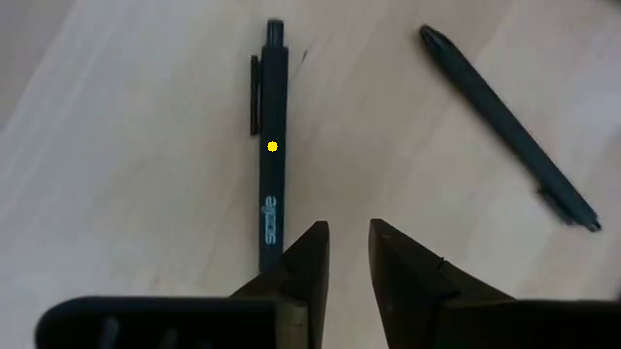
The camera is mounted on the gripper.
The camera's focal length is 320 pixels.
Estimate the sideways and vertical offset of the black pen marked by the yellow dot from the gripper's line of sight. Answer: left: 0.027 m; up: 0.024 m
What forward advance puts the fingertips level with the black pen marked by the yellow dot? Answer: 0.025 m
